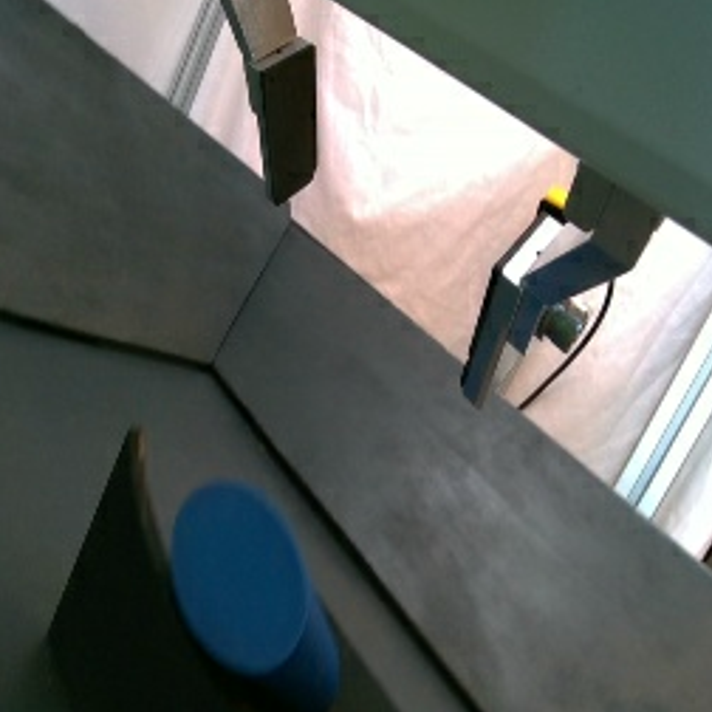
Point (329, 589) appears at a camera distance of 12.5 in.
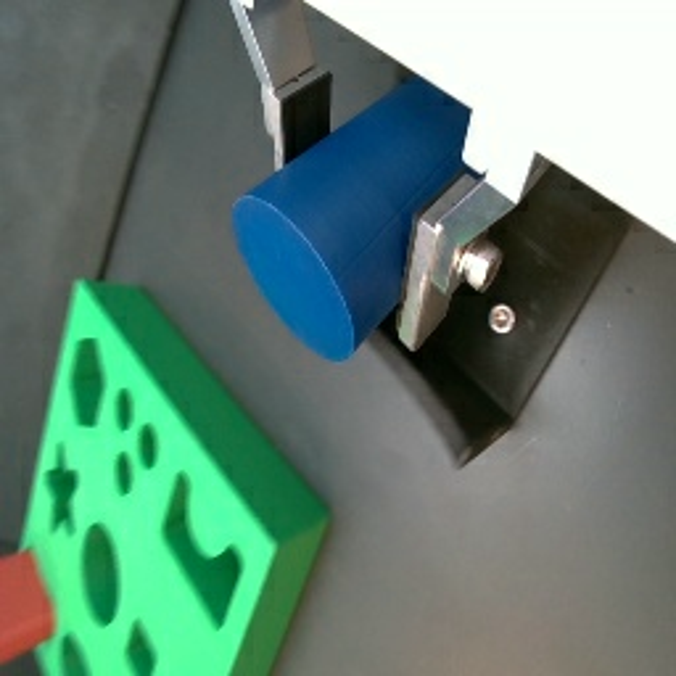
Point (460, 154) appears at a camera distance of 5.6 in.
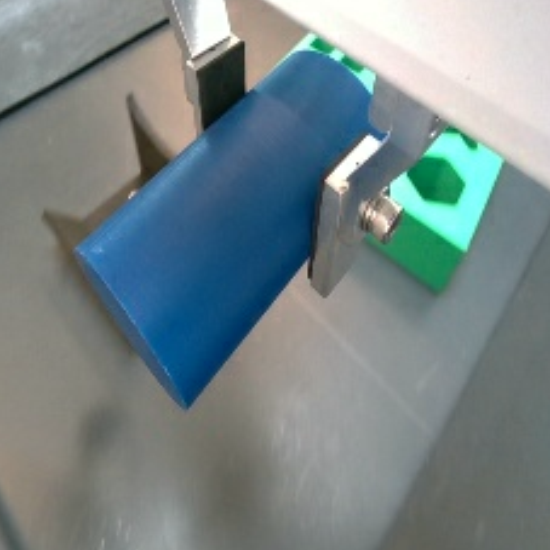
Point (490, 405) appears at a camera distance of 11.1 in.
